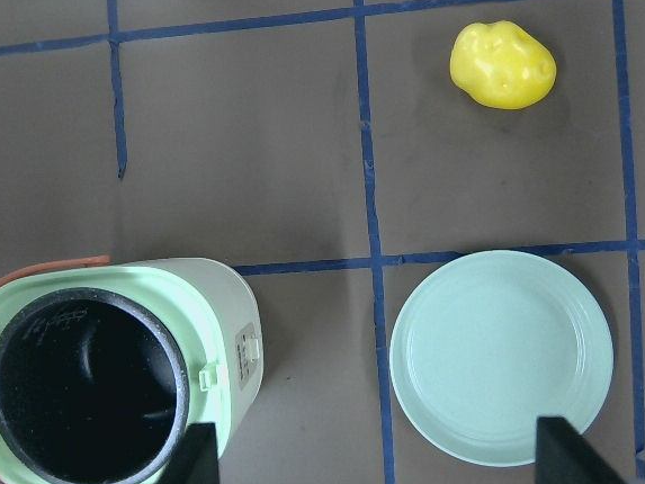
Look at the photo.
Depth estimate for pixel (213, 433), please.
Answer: 14.3 centimeters
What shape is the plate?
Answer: The plate is round.
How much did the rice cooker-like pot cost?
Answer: Can't tell from the photo.
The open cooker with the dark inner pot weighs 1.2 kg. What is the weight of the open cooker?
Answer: 1.2 kg
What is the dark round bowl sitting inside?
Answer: The pale green and white cooker.
